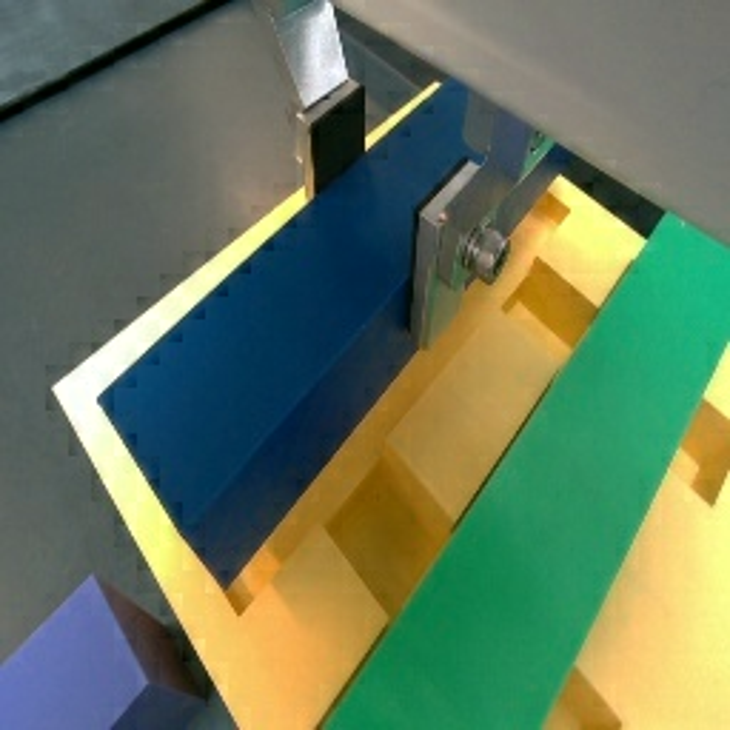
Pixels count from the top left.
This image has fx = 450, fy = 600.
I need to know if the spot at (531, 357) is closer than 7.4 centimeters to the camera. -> No
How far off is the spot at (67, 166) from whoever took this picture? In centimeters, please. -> Approx. 29.5 centimeters
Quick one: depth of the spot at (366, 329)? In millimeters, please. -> Approx. 116 millimeters
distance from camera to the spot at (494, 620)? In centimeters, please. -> Approx. 11.5 centimeters
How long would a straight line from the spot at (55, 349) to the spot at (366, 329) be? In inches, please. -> Approx. 8.0 inches
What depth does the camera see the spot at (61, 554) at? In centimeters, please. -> Approx. 19.3 centimeters
